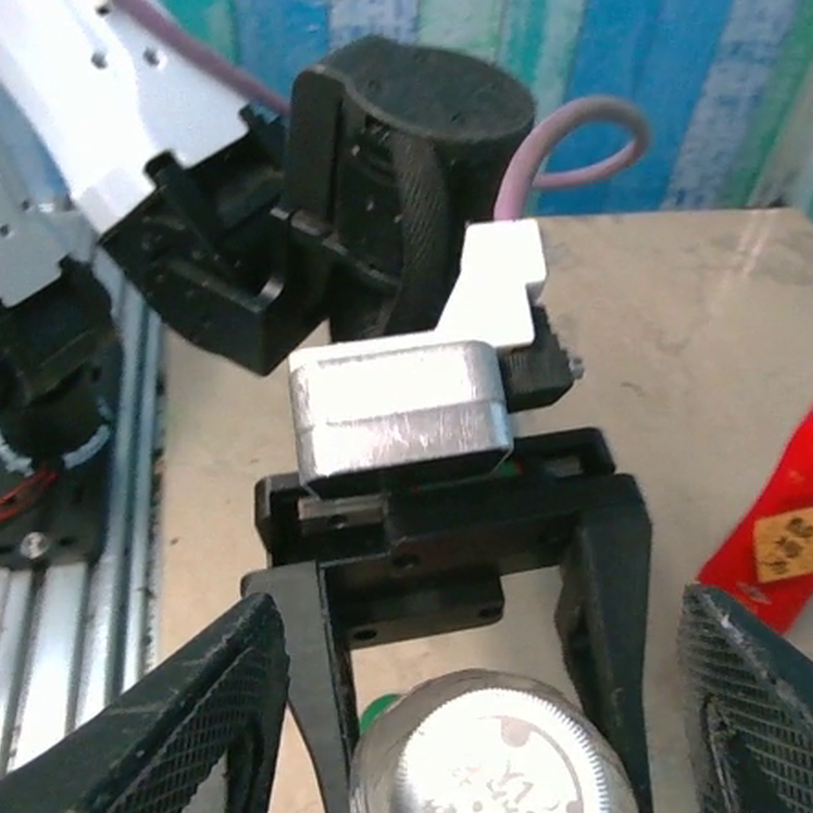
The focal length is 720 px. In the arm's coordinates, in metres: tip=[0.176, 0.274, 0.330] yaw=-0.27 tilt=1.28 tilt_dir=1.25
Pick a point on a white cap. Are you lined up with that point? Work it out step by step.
White cap: pixel (472, 753)
Going straight down, the gripper lands at: (472, 659)
Offset right in the image ≈ 0.000 m
Offset up in the image ≈ -0.012 m
Image right, in the arm's axes = (cos(yaw), sin(yaw)) = (cos(-0.27), sin(-0.27)) = (0.964, -0.267)
Image up, in the arm's axes = (-sin(yaw), cos(yaw)) = (0.267, 0.964)
Move = offset right × image right + offset up × image up = 0.000 × (0.964, -0.267) + (-0.012) × (0.267, 0.964) = (-0.003, -0.012) m
Target = tip + move = (0.176, 0.274) + (-0.003, -0.012) = (0.173, 0.262) m
Distance to move = √((-0.003)² + (-0.012)²) = 0.012 m
Lined up (within 0.02 m)? 0.012 < 0.02, so yes
